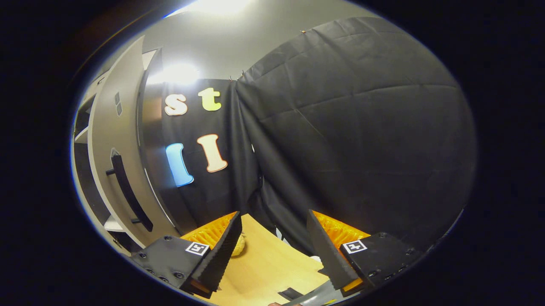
the spot at pixel x=251, y=162 range from camera:
1120 millimetres
the spot at pixel x=294, y=127 range from camera:
726 millimetres
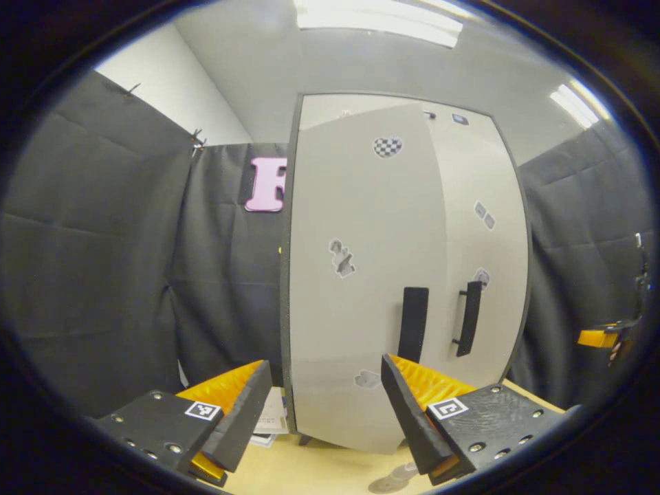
the spot at pixel x=446, y=380 range from camera:
87 millimetres
the spot at pixel x=150, y=210 range from camera:
710 millimetres
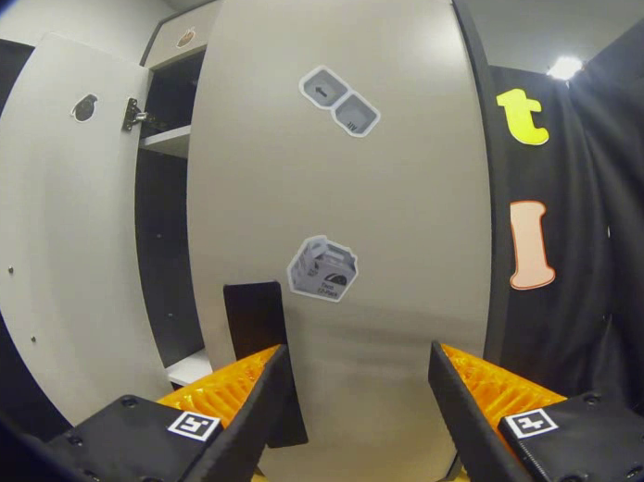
the spot at pixel x=541, y=290 range from camera:
746 millimetres
the spot at pixel x=446, y=18 range from camera:
204 millimetres
